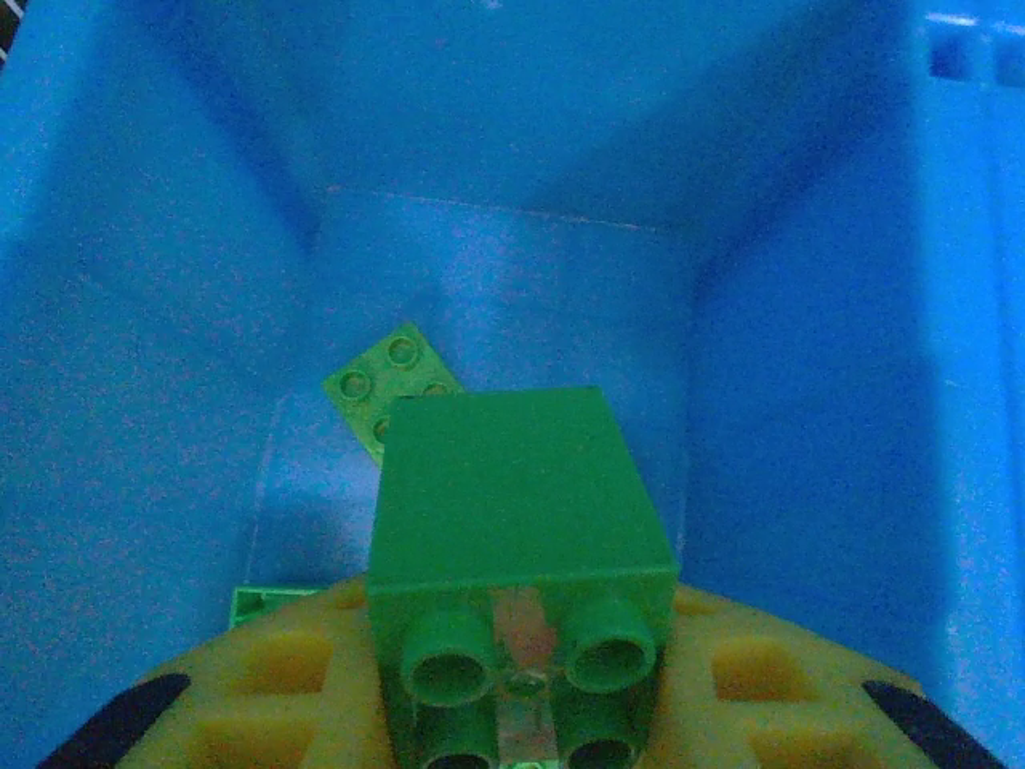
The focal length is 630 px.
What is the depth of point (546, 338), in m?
0.199
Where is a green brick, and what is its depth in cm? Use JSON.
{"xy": [521, 580], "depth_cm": 6.2}
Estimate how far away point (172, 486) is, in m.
0.132
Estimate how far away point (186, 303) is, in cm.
13.1
